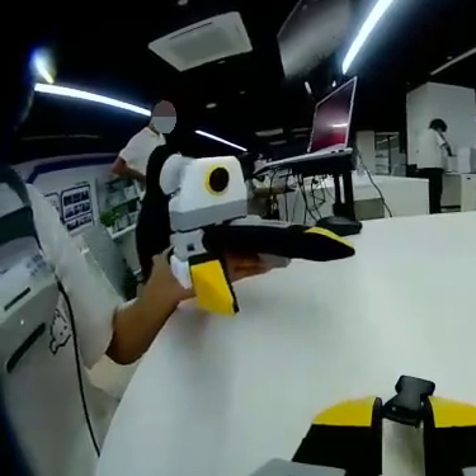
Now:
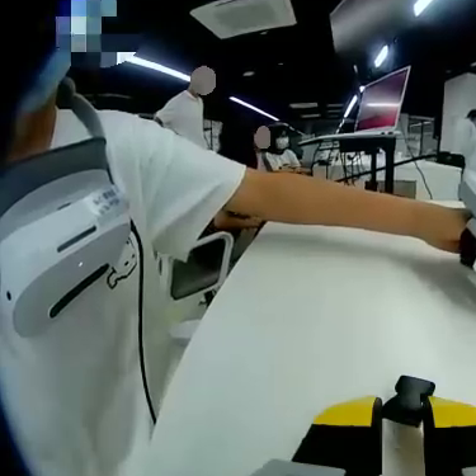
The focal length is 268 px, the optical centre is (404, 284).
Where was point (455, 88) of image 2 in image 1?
[416, 99]
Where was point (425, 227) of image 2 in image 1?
moved
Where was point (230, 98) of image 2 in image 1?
[196, 131]
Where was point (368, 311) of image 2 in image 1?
[287, 371]
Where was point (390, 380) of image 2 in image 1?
hidden
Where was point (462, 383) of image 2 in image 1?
[393, 471]
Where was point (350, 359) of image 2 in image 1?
[257, 440]
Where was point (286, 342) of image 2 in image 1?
[196, 415]
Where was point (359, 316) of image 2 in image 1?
[276, 379]
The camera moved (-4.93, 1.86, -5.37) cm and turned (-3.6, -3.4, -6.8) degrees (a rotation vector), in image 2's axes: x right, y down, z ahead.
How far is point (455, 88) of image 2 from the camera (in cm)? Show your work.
In image 1: (416, 99)
Lens distortion: too large to triangulate
Depth ≈ 404.9 cm
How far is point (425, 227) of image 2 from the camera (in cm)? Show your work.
In image 1: it moved, so can't triangulate
Depth ≈ 31.0 cm
